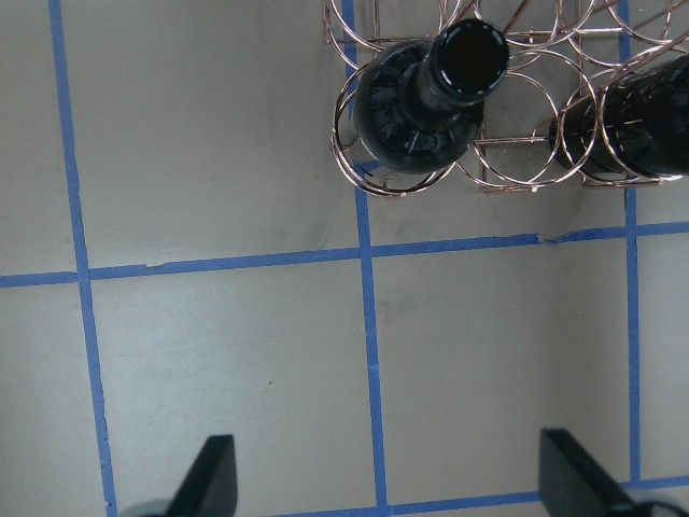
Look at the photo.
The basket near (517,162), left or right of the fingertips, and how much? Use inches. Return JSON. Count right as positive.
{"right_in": 5.3}
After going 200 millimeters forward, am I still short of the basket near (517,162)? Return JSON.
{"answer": true}
